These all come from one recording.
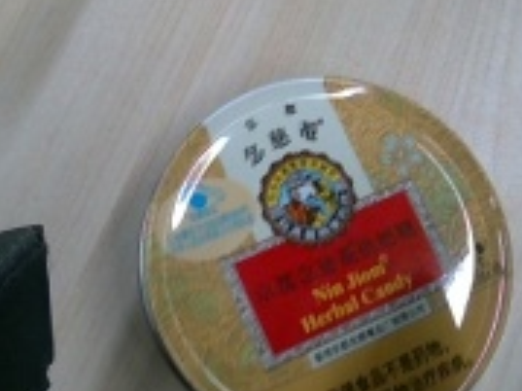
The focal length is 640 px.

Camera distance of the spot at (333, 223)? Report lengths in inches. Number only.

4.7

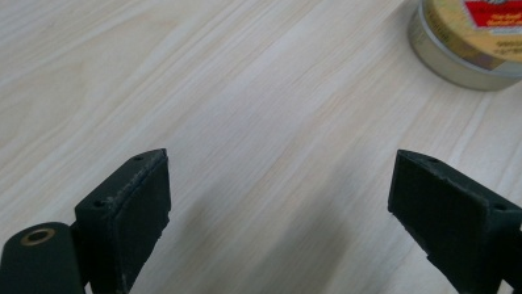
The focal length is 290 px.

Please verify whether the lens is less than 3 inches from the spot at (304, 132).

no

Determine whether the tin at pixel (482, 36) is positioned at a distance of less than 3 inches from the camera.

no

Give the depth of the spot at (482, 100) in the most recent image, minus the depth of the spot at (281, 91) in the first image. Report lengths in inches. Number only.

1.1

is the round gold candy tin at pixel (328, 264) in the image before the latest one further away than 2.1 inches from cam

yes

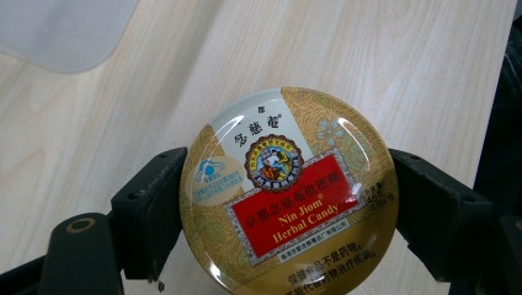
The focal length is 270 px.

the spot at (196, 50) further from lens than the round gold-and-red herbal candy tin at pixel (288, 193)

yes

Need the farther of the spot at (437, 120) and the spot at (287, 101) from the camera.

spot at (437, 120)

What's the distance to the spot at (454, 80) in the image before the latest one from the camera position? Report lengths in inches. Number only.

5.9

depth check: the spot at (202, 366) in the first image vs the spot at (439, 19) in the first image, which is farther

spot at (439, 19) in the first image

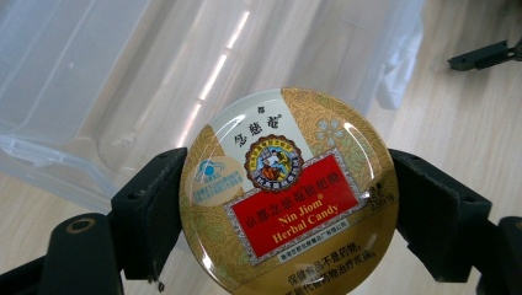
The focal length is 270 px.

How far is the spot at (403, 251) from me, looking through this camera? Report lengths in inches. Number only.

8.9

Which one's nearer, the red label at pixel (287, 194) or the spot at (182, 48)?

red label at pixel (287, 194)

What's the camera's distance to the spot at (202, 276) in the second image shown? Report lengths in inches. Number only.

4.4

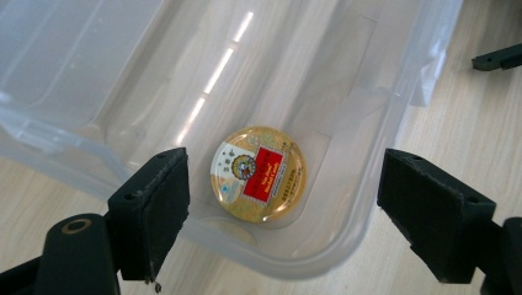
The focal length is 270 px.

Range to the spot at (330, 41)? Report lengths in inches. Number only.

9.7

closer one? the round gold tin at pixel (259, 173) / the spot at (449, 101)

round gold tin at pixel (259, 173)

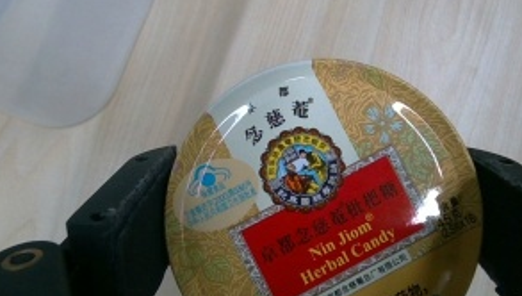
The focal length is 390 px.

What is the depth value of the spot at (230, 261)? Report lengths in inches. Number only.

3.2

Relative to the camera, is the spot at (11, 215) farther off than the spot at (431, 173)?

yes

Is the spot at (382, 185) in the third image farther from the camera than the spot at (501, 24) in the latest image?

no

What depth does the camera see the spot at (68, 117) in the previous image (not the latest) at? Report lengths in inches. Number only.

8.7

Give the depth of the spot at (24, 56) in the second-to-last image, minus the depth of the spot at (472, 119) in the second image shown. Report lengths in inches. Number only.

3.2

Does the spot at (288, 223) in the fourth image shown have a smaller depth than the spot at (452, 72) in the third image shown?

yes

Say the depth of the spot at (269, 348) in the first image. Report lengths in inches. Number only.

4.4

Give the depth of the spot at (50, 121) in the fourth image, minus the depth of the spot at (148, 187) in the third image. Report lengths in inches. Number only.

6.5

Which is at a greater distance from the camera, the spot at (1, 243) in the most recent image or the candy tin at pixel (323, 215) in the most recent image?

spot at (1, 243) in the most recent image

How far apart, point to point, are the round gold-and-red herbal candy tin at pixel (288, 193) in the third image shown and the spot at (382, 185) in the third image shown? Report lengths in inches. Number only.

1.1

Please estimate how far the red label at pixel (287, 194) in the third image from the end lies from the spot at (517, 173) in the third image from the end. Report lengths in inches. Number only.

10.8

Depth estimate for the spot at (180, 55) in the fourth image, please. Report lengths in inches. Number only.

9.8

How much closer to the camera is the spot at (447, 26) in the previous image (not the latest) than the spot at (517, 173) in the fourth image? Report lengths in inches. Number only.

4.0

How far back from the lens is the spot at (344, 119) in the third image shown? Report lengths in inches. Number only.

3.3

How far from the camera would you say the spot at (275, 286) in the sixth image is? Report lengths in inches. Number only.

3.1

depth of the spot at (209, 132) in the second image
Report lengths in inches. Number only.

5.3

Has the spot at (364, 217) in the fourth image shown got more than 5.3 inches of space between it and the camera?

no

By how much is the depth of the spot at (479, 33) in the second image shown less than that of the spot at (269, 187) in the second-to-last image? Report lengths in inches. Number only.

2.2

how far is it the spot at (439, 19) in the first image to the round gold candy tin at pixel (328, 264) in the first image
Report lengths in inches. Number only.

3.1

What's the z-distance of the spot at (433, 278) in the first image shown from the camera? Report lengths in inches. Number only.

4.7

